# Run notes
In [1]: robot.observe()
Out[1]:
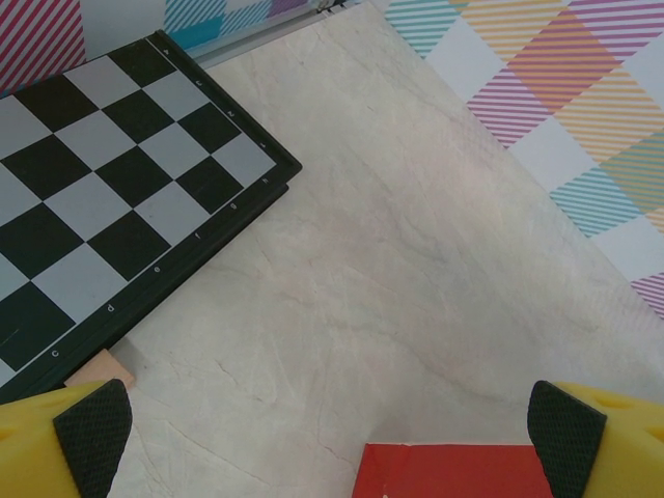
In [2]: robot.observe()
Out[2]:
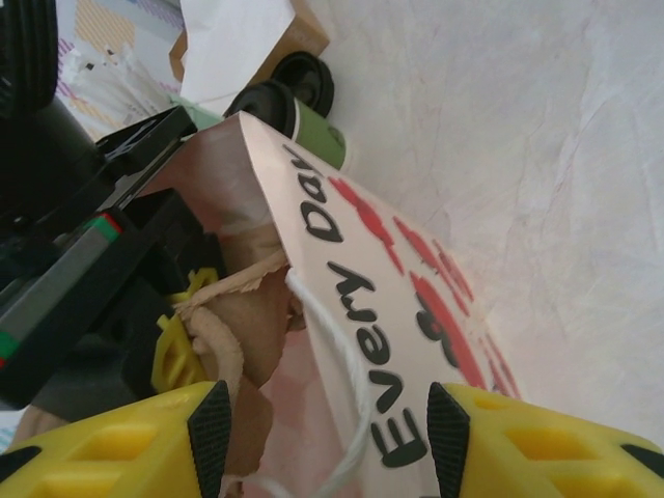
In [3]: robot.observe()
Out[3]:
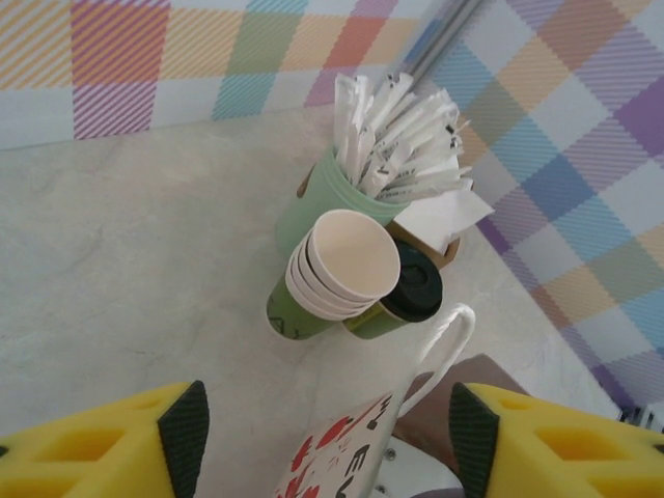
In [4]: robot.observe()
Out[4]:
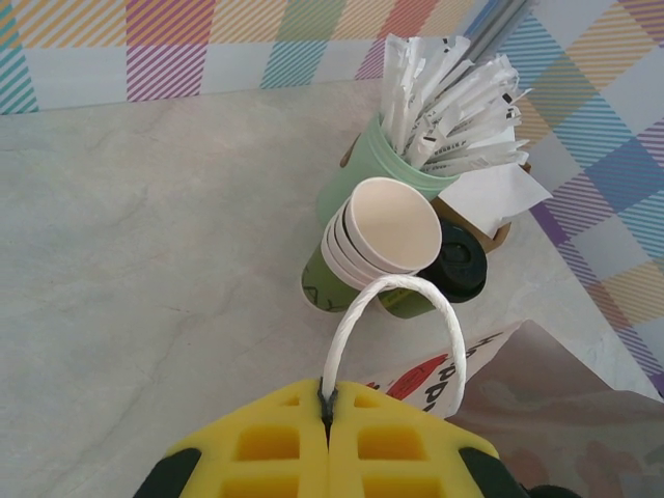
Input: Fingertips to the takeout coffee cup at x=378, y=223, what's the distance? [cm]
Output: approx. 29.1 cm
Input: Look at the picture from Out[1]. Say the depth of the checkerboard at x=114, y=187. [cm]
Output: approx. 29.6 cm
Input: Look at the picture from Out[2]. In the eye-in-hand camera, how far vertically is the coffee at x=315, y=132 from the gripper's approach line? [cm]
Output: up 0.2 cm
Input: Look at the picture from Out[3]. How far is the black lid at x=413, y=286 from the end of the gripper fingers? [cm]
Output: approx. 33.5 cm
